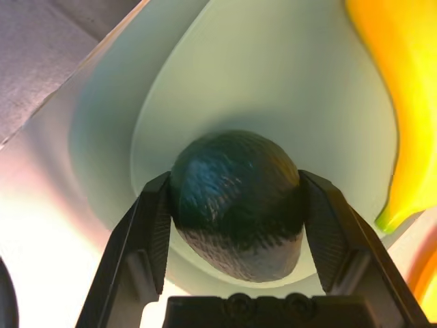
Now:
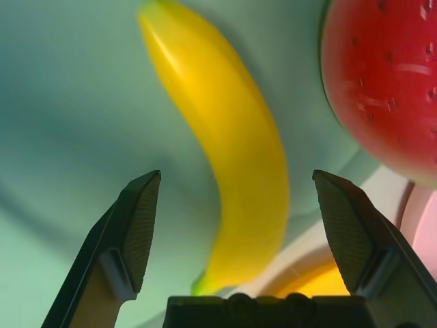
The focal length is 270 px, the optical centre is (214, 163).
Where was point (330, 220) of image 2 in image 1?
on the gripper
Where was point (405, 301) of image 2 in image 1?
on the gripper
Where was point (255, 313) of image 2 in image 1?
on the gripper
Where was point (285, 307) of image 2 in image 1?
on the gripper
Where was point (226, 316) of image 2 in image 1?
on the gripper
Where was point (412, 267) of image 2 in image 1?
on the gripper
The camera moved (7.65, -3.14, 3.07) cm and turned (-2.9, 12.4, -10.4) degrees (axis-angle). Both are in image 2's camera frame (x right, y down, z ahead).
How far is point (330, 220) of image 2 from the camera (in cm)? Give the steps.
In image 1: it moves with the camera, so can't triangulate
Estimated depth ~ 10.8 cm
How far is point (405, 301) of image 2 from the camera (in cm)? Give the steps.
In image 1: it moves with the camera, so can't triangulate
Estimated depth ~ 7.1 cm
